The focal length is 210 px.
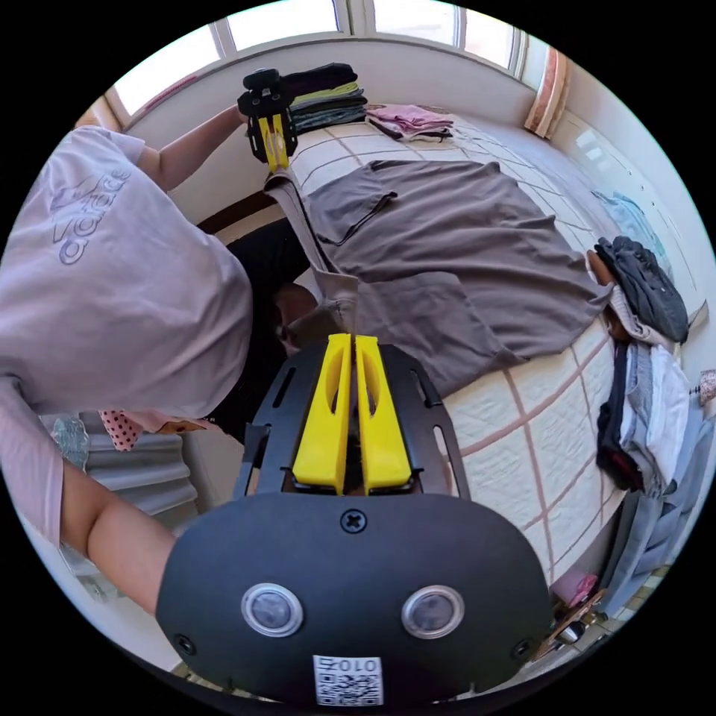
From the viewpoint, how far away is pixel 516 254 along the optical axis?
0.274 metres

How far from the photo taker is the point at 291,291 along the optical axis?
561mm

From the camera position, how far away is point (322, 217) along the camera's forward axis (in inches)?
13.80

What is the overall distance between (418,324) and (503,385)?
154 millimetres

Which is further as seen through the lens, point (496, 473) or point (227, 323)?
point (227, 323)

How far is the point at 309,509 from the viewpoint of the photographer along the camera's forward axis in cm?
4.8

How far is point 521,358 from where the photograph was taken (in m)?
0.250

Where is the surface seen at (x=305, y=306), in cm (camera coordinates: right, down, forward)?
(-16.8, -18.4, 62.5)

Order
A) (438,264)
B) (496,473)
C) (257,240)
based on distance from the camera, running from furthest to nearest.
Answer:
(257,240)
(438,264)
(496,473)

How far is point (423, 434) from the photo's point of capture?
7.3 cm

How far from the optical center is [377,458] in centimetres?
6.7

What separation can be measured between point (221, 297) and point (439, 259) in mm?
351

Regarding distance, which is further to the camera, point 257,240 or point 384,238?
point 257,240

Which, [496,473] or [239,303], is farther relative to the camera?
[239,303]

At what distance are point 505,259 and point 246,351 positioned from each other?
1.562 ft

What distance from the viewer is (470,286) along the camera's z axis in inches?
11.04

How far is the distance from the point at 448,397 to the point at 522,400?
12.1cm

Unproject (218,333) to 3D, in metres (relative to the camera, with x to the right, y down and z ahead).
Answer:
(-0.219, -0.050, 0.282)

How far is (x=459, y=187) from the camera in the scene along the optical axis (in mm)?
304

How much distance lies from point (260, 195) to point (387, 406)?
1.563m

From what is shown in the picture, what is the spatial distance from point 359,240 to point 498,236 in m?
0.247

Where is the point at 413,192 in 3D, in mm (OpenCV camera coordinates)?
(105, -335, 315)

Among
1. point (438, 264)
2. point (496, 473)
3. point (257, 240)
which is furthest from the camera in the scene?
point (257, 240)
